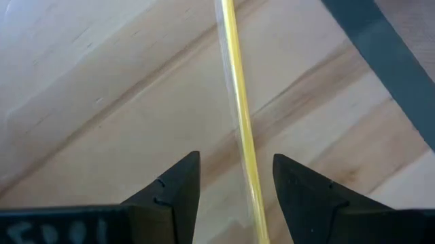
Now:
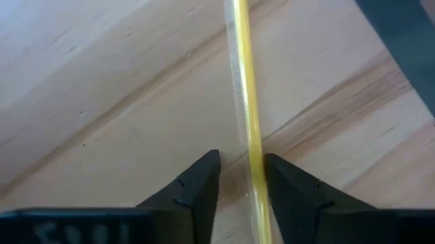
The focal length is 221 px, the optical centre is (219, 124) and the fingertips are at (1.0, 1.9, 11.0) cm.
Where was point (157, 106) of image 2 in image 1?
[161, 90]
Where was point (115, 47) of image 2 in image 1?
[125, 44]
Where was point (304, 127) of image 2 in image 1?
[284, 105]
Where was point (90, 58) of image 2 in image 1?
[104, 54]
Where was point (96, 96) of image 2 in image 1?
[109, 85]
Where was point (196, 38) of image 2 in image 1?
[192, 34]
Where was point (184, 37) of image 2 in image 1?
[182, 33]
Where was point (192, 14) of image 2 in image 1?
[188, 14]
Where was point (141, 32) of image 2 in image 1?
[145, 31]
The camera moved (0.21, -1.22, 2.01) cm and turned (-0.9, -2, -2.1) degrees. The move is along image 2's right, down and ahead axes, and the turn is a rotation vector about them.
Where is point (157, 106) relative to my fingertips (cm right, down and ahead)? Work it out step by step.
Match in image 1: (161, 90)
Lens distortion: small
Corrected for the turn = (161, 90) rotated by (0.9, 2, 2.1) degrees = (170, 85)
Parallax in y = 85 - 106 = -21 px
Pixels from centre = 85 - 124 = -39 px
Depth = (focal length · move down - pixels from centre · move ahead) / parallax = (221 · (-1.22) - (-39) · 2.01) / (-21) = (-269.62 - (-78.39)) / (-21) = -191.23 / (-21) = 9.1 cm
Right of the camera = (x - centre x) · depth / focal length = (157 - 219) · 9.1 / 221 = -2.6 cm
Down from the camera = (y - centre y) · depth / focal length = (106 - 124) · 9.1 / 221 = -0.7 cm
Offset = (right, down, depth) - fingertips = (-2.6, -0.7, 9.1) - (1.0, 1.9, 11.0) = (-3.6, -2.6, -1.9) cm
Would the fingertips close on that exact spot? no
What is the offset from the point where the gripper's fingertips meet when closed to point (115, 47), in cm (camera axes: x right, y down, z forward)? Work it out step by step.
Match in image 1: (125, 44)
Lens distortion: small
Corrected for the turn = (125, 44) rotated by (0.9, 2, 2.1) degrees = (136, 38)
Parallax in x = 136 - 115 = 21 px
Pixels from centre = 136 - 219 = -83 px
Depth = (focal length · move right - pixels from centre · move ahead) / parallax = (221 · 0.21 - (-83) · 2.01) / 21 = (46.41 - (-166.83)) / 21 = 213.24 / 21 = 10.2 cm
Right of the camera = (x - centre x) · depth / focal length = (115 - 219) · 10.2 / 221 = -4.8 cm
Down from the camera = (y - centre y) · depth / focal length = (47 - 124) · 10.2 / 221 = -3.6 cm
Offset = (right, down, depth) - fingertips = (-4.8, -3.6, 10.2) - (1.0, 1.9, 11.0) = (-5.8, -5.5, -0.8) cm
Would the fingertips close on that exact spot? no
